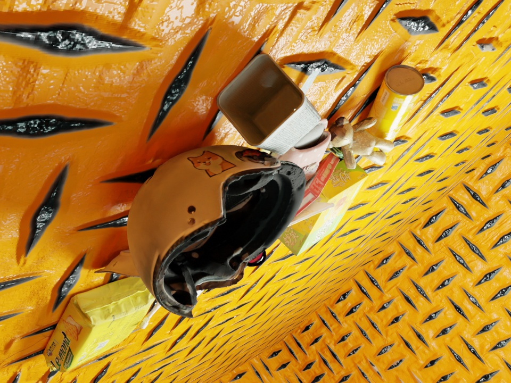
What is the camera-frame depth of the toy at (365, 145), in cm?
92.0
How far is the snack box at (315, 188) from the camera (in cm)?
95.2
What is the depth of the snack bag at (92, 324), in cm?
92.6
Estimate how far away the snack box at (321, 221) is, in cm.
113.2
